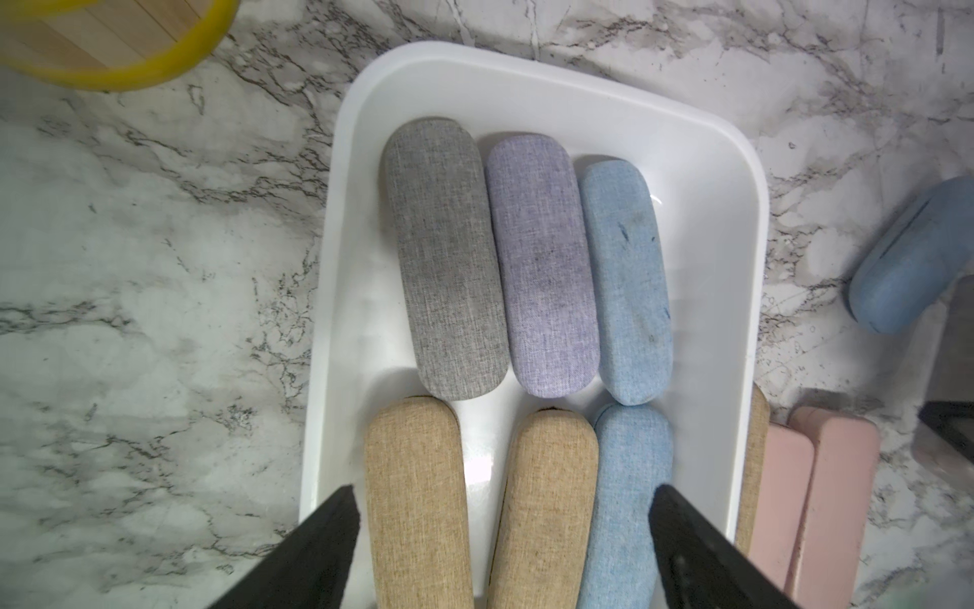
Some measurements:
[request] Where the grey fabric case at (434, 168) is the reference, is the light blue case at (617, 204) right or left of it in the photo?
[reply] right
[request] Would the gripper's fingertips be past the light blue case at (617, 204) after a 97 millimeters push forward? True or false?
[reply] false
